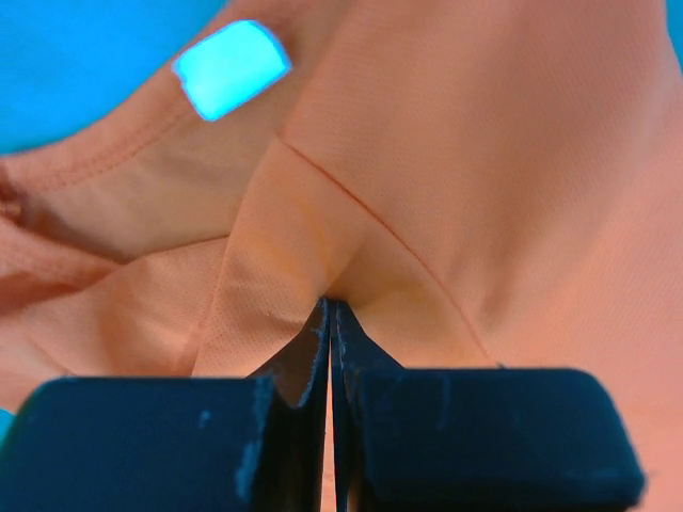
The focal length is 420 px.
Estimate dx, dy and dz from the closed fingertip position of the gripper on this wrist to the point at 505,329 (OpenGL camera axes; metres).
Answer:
(0.063, -0.008, -0.003)

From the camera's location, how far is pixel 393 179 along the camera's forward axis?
0.126m

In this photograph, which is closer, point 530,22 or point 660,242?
point 530,22

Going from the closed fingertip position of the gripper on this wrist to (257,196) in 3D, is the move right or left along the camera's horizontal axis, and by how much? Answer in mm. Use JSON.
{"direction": "left", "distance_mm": 23}

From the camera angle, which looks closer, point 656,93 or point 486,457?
point 486,457

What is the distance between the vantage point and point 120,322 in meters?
0.149

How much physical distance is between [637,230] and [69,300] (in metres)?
0.192

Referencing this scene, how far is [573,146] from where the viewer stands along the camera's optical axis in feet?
0.402

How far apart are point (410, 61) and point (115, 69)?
80mm

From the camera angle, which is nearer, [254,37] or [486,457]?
[486,457]

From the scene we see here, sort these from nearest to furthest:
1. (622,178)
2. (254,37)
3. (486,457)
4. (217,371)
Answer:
(486,457) → (254,37) → (622,178) → (217,371)

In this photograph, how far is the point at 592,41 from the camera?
0.110 meters

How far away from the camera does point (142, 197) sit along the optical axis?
0.131 meters

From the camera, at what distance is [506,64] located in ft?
0.372

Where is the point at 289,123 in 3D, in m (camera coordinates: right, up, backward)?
(-0.015, 0.039, -0.121)

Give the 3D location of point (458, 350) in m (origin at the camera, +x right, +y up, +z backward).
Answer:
(0.044, -0.035, -0.158)

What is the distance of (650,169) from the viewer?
0.417 ft

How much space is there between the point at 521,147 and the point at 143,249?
124 millimetres

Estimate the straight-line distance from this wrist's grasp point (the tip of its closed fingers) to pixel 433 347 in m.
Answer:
0.041

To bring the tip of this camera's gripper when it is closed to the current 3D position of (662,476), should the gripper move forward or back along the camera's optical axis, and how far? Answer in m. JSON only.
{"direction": "forward", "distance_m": 0.033}

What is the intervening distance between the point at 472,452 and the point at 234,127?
0.112 metres

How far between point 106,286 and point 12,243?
0.030 m

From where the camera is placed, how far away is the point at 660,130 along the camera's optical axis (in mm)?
121

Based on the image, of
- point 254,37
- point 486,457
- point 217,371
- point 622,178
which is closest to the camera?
point 486,457

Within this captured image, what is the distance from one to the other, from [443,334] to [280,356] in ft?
0.261

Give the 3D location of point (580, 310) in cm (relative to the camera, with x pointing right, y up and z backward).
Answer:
(8.5, -1.9, -14.8)

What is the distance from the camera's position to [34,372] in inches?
6.13
